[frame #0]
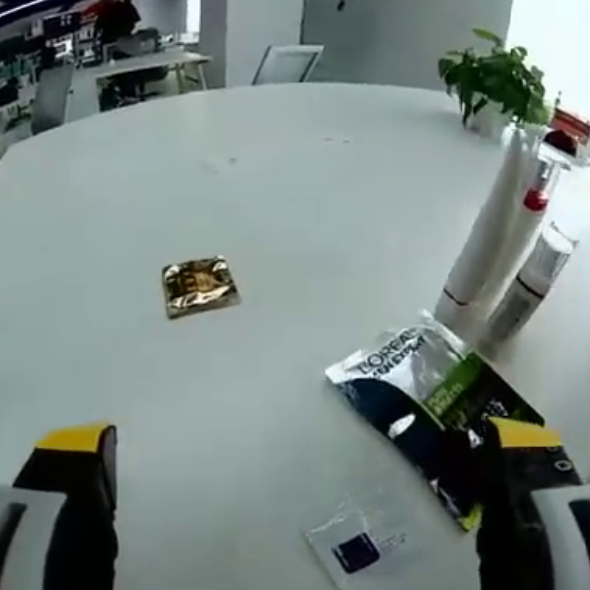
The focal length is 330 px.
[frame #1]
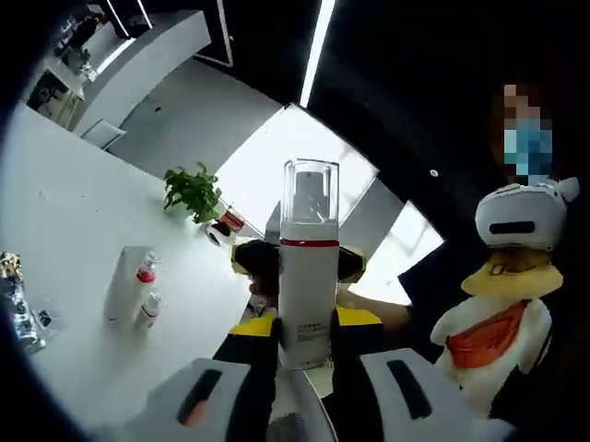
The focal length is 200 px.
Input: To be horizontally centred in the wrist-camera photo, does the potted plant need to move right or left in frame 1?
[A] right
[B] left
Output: [A]
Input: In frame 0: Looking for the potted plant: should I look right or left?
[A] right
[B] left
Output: [A]
